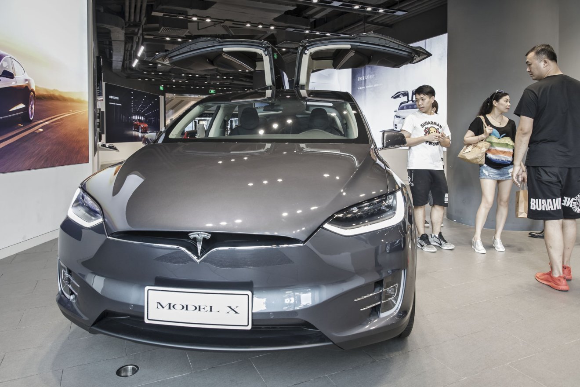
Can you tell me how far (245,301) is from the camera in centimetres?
124

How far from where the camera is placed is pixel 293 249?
125cm

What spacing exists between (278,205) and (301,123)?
104 centimetres

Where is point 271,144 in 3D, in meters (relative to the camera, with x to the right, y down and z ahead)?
(-0.09, -0.23, 1.97)

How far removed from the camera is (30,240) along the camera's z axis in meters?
3.60

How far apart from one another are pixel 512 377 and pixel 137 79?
19834mm

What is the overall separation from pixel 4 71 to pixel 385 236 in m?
3.30

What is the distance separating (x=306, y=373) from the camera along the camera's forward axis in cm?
162

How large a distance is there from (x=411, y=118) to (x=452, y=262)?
126 cm

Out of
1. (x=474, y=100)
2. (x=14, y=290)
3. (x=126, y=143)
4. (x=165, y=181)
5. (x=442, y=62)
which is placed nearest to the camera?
(x=165, y=181)

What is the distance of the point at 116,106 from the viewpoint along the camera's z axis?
15914 mm

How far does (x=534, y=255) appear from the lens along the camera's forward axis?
137 inches

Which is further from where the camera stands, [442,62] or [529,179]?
[442,62]

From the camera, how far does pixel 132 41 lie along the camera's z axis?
1110 centimetres

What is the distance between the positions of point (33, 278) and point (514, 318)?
2971 millimetres

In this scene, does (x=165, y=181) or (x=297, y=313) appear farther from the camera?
(x=165, y=181)

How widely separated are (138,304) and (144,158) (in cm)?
73

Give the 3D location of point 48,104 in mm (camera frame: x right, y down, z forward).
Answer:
(-2189, -811, 3789)

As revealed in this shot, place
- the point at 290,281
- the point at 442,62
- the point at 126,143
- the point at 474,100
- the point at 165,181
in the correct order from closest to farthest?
1. the point at 290,281
2. the point at 165,181
3. the point at 474,100
4. the point at 442,62
5. the point at 126,143

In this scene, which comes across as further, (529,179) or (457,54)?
(457,54)

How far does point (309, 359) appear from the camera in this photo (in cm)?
171

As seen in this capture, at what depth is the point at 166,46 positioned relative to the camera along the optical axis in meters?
12.0

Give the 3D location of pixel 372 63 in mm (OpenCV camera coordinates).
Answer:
(764, -1201, 3854)
